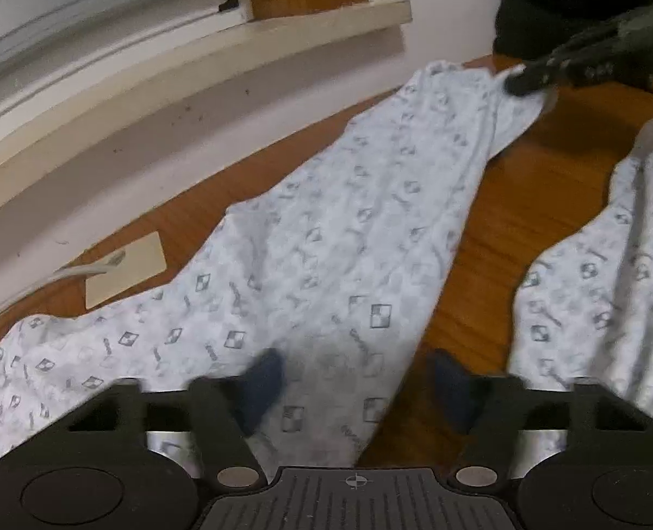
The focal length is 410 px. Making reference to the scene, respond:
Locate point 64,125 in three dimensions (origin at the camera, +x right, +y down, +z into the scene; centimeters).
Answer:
(-17.8, -9.1, 22.5)

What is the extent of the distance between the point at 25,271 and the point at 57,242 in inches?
1.56

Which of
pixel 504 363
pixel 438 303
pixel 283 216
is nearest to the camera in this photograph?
pixel 504 363

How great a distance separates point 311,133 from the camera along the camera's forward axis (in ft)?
1.285

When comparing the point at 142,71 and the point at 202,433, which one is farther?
the point at 142,71

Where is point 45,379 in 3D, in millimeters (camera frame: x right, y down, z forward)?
(-161, 66, 189)

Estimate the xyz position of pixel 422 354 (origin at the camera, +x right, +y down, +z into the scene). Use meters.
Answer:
(0.045, 0.042, 0.188)

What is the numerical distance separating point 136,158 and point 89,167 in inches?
1.64

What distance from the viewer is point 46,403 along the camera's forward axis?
0.178 m

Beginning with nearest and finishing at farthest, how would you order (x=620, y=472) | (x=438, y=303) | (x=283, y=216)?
1. (x=620, y=472)
2. (x=438, y=303)
3. (x=283, y=216)

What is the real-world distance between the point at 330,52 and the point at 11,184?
0.325m

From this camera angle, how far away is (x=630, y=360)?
144 millimetres

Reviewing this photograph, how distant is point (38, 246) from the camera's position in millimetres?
278

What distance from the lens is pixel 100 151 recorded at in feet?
0.944

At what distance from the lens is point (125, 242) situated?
30.6 centimetres

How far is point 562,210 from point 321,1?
11.52 inches

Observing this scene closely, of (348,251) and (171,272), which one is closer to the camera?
(348,251)

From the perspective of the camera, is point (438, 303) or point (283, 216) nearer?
point (438, 303)

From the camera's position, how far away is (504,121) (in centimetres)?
27.3

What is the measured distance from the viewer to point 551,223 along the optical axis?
0.237 metres

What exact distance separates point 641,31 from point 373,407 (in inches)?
10.47

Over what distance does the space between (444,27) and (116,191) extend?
45.6 cm

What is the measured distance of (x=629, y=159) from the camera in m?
0.257
